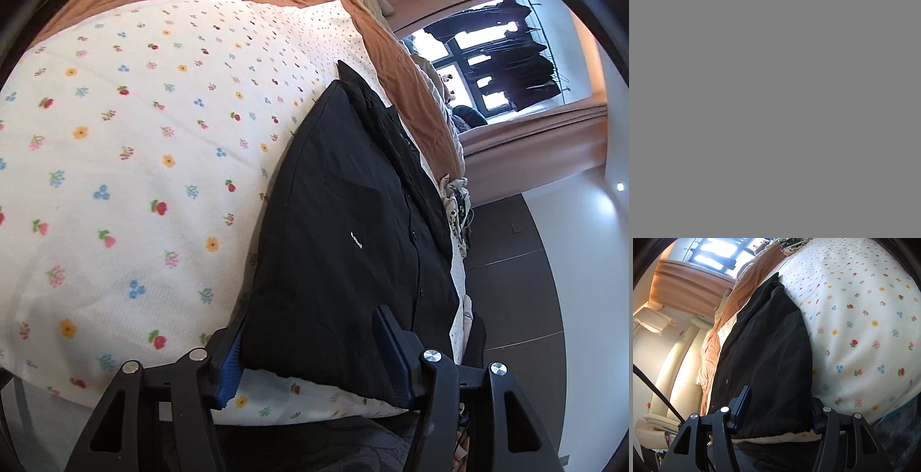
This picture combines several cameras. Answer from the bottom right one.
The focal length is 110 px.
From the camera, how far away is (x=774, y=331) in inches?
8.23

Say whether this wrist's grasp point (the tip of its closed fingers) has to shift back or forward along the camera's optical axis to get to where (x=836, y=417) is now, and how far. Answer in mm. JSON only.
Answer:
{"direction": "back", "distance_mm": 63}

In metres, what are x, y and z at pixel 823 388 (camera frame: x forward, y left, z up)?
(0.108, -0.051, -0.027)

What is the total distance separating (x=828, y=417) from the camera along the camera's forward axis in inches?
2.69

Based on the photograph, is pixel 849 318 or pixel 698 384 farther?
pixel 698 384

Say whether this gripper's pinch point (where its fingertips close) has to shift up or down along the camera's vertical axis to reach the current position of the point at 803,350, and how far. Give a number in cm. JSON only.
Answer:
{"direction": "up", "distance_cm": 4.9}

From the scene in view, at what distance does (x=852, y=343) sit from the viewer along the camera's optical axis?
0.087m

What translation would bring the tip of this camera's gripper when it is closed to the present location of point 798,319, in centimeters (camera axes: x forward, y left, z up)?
(3.8, -3.5, 10.3)

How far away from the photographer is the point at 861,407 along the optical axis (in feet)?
0.226

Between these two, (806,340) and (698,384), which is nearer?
(806,340)

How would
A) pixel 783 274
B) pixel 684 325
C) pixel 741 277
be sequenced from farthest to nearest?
pixel 684 325, pixel 741 277, pixel 783 274

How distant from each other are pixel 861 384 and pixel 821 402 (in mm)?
39

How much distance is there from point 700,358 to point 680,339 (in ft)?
1.739

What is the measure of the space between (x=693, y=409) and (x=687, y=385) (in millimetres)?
282

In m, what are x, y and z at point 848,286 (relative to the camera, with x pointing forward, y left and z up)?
(0.100, -0.097, 0.100)

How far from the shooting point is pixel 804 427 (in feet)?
0.275

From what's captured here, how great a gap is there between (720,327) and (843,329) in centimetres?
102.9

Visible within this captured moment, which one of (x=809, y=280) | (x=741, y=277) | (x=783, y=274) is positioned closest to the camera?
(x=809, y=280)

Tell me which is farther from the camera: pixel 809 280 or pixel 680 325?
pixel 680 325

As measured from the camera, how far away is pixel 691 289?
1144mm

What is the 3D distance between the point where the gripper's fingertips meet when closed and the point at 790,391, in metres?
0.026

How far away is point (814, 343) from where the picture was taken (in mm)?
132

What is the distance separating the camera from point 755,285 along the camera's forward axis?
0.715 metres

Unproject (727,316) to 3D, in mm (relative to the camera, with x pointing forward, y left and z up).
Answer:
(873, 414, 394)

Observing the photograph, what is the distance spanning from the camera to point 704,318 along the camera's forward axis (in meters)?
1.634

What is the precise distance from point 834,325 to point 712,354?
106.7 cm

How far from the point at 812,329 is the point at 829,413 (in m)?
0.110
